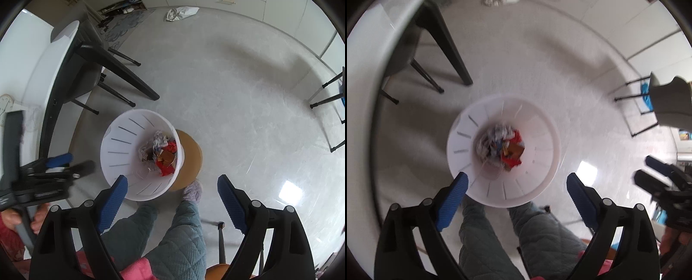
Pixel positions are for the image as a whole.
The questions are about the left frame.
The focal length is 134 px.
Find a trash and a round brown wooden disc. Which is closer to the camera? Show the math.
Trash: pixel (162, 152), depth ≈ 48.4 cm
Round brown wooden disc: pixel (191, 155), depth ≈ 59.8 cm
Comparison: 48.4 < 59.8
Answer: trash
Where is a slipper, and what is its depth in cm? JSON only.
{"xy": [192, 190], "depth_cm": 75.0}
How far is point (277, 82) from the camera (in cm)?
68.7
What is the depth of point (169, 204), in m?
0.835
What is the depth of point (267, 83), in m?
0.714
